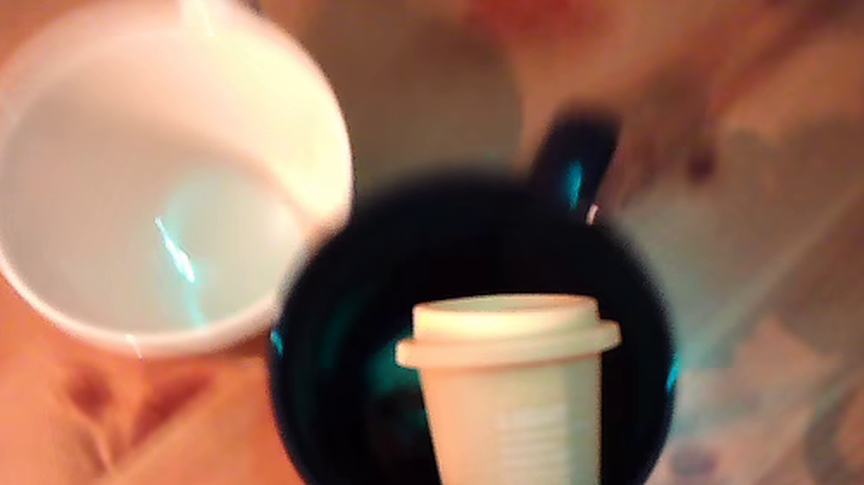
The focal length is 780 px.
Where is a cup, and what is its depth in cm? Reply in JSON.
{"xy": [161, 149], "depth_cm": 22.3}
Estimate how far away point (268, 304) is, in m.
0.179
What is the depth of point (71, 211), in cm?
20.0
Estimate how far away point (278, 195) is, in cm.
25.0
